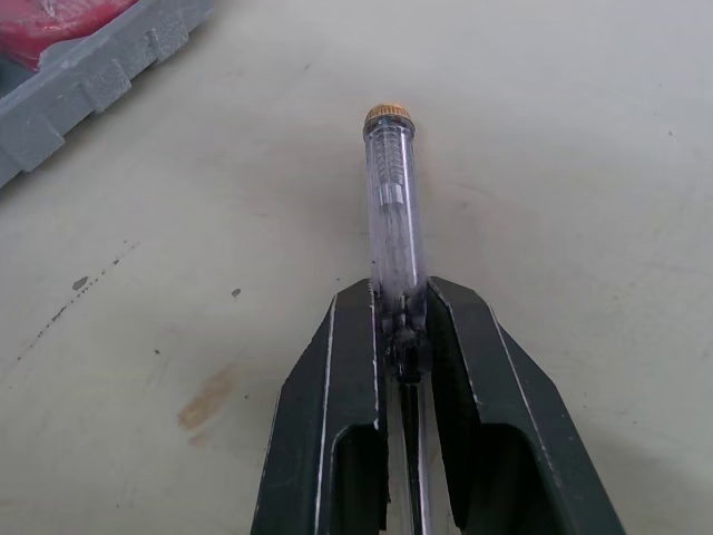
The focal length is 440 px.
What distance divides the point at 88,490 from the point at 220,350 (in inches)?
1.51

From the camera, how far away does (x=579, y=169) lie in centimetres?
12.6

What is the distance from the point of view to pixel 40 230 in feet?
0.393

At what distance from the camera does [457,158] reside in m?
0.129

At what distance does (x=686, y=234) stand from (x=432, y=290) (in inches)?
3.11

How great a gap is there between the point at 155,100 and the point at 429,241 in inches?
4.08

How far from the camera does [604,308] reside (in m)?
0.106

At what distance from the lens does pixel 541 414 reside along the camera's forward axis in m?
0.060

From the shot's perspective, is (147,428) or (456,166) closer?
(147,428)

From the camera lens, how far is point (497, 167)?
127mm

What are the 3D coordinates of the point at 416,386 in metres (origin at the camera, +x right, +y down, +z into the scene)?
(0.012, 0.024, 0.087)

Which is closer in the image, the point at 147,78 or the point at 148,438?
the point at 148,438

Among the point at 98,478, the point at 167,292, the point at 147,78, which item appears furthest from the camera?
the point at 147,78

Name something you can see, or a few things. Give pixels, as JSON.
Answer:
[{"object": "clear-handled screwdriver", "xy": [390, 212]}]

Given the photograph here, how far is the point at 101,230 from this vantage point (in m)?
0.121

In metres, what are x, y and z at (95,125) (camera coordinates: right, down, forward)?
(-0.085, -0.045, 0.140)

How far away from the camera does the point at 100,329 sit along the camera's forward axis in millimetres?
108

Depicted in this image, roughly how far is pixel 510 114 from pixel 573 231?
1.79 inches
